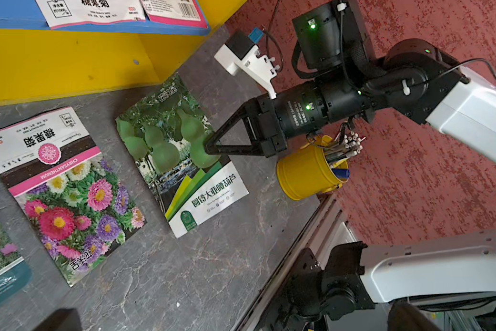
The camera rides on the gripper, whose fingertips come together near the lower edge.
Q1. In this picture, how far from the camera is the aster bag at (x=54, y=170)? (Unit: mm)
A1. 367

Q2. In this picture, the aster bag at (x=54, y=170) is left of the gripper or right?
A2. left

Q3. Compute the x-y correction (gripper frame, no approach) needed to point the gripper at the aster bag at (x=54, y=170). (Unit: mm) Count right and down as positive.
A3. (-205, 107)

